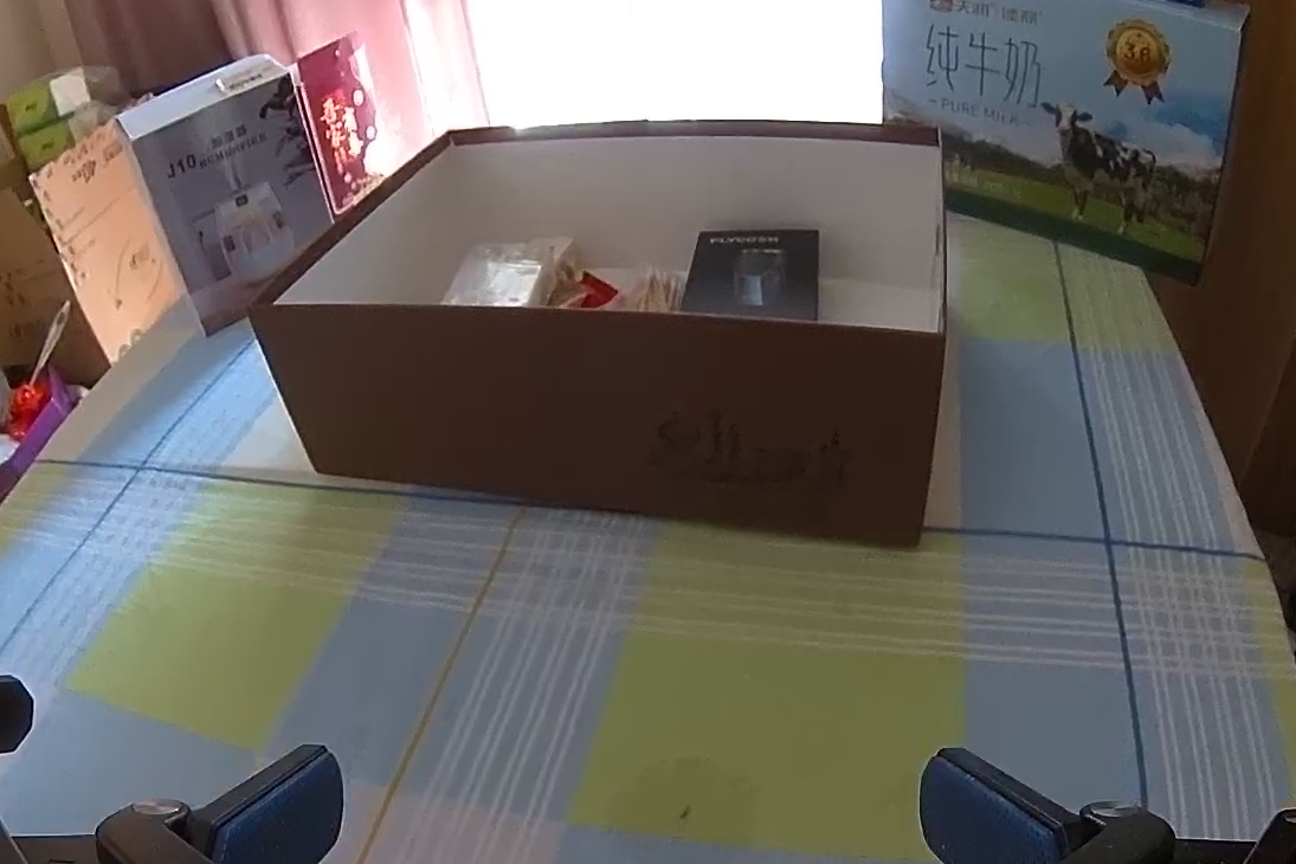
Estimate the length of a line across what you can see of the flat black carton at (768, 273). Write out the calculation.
Real size ≈ 7.9 cm
Edge pixels: (689, 272), (819, 275)
Size in the image = sqrt((819 - 689)^2 + (275 - 272)^2) = 130 px
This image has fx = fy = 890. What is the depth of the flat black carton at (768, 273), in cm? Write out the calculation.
Depth = focal length * real size / size in the image = 890 * 7.9 / 130 = 54.1 cm
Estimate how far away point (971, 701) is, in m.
0.343
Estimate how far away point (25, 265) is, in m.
1.073
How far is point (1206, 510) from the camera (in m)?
0.394
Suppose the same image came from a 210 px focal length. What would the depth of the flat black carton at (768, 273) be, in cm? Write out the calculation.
Depth = focal length * real size / size in the image = 210 * 7.9 / 130 = 12.8 cm
